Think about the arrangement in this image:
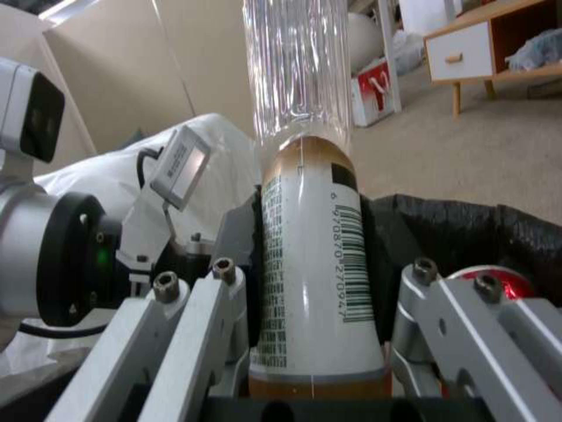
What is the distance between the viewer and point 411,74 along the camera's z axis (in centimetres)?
310.3

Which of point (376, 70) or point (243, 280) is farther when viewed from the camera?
point (376, 70)

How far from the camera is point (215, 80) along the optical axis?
312.9 cm

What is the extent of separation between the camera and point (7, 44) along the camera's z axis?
8.508 ft

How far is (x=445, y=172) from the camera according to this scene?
1158 mm

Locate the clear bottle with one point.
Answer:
(311,245)

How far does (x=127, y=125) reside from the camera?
3.17 metres

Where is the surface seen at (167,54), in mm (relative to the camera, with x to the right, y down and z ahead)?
(-1238, -1259, 3070)

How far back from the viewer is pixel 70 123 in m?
2.98

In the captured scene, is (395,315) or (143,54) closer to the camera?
(395,315)

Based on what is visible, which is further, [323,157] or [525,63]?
[525,63]

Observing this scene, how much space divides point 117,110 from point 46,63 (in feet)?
2.32

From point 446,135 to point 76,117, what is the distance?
3.52 meters

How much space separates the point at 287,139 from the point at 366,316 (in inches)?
2.40

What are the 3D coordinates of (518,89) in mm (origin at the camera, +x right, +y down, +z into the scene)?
(1220, -461, 1454)

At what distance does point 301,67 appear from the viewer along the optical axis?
122mm

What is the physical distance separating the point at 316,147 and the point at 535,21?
1567 millimetres

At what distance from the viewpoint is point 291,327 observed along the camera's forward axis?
9.4 centimetres
